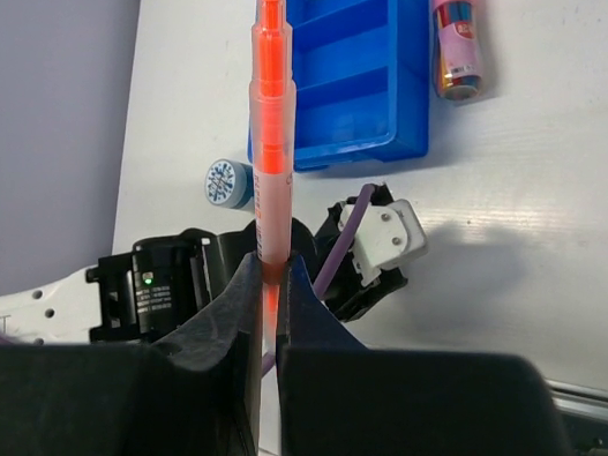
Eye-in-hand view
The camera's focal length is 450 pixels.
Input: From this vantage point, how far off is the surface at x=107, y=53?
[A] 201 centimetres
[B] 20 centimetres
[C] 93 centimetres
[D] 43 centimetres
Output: C
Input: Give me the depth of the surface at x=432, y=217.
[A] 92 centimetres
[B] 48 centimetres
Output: B
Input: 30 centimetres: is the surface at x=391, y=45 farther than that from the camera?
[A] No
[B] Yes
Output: B
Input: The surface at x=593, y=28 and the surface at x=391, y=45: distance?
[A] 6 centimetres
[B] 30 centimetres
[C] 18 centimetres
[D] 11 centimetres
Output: C
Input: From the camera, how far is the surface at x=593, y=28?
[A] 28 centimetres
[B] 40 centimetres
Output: B
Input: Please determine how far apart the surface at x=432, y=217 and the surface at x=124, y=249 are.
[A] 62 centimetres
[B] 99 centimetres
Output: A
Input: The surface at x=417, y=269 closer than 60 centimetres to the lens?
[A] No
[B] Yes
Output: B
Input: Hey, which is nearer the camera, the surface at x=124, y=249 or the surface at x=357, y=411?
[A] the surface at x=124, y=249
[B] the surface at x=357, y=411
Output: B
